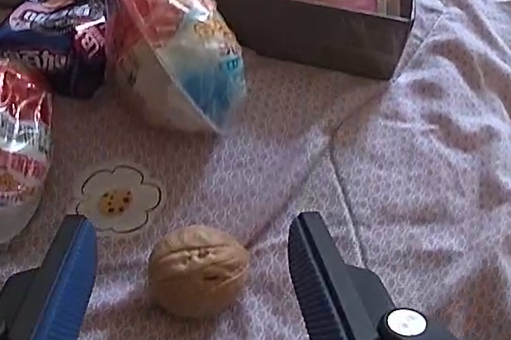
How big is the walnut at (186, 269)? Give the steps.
Real size ≈ 3.3 cm
Opposite edges: (148, 260), (244, 284)
Apparent size = √((244 - 148)² + (284 - 260)²) = 99 px
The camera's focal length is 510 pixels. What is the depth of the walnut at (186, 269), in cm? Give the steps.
Depth = focal length · real size / apparent size = 510 · 3.3 / 99 = 17.0 cm
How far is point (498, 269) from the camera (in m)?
0.153
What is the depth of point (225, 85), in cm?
19.6
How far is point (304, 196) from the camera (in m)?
0.197
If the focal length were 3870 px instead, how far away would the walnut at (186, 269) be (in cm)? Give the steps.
Depth = focal length · real size / apparent size = 3870 · 3.3 / 99 = 129.0 cm
